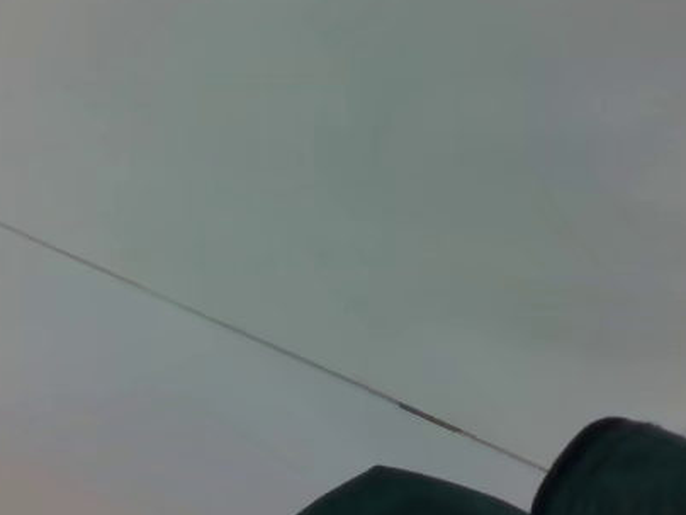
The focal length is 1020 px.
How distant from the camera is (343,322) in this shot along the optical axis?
62.3cm

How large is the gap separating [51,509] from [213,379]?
1.371 feet

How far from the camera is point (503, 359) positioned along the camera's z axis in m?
0.597

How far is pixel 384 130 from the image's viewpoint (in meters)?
0.498

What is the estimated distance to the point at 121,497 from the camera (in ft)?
3.141

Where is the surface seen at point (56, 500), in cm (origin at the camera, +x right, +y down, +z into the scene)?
(-28.6, 24.3, 102.9)

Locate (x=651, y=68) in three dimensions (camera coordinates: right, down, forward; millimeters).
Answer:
(127, -78, 428)

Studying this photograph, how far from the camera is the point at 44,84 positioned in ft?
1.812

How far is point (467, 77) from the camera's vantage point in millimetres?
460

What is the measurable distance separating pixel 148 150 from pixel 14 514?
0.679m

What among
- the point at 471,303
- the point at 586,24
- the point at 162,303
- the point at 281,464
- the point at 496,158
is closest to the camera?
the point at 586,24

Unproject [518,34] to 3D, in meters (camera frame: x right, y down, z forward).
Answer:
(0.074, -0.094, 0.436)

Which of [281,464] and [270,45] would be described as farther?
[281,464]

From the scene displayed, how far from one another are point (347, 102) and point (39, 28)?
16.5 centimetres

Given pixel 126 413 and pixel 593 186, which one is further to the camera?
pixel 126 413

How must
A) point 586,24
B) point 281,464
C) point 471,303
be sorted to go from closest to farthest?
point 586,24 → point 471,303 → point 281,464

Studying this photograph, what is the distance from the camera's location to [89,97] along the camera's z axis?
1.802 feet

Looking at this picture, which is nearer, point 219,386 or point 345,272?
point 345,272

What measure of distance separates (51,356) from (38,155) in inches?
9.27

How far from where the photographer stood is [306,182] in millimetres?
542

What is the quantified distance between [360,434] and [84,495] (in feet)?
1.292

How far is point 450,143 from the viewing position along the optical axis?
491mm

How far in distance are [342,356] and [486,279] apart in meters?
0.135
